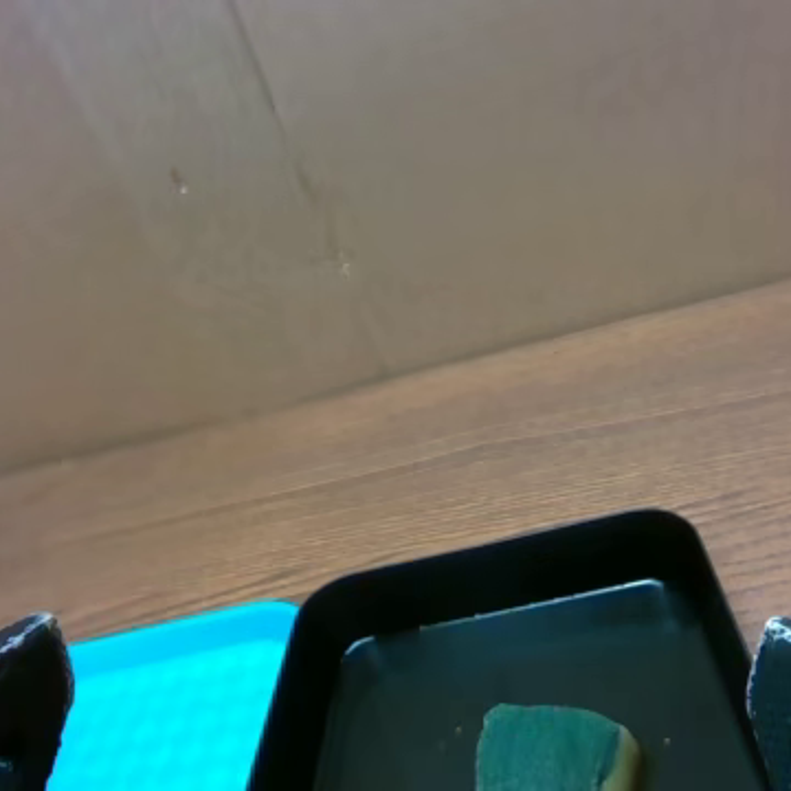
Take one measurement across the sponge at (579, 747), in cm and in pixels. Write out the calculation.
Actual size ≈ 5.6 cm
Edge pixels: (477, 747), (638, 747)
Size in the image = 638 - 477 = 161 px
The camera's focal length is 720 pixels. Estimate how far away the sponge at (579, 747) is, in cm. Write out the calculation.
Distance from the camera = focal length · actual size / size in the image = 720 · 5.6 / 161 = 25.0 cm
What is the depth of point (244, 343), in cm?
66.8
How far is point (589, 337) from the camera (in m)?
0.60
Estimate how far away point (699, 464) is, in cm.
40.4
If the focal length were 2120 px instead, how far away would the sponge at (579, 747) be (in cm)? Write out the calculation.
Distance from the camera = focal length · actual size / size in the image = 2120 · 5.6 / 161 = 73.7 cm
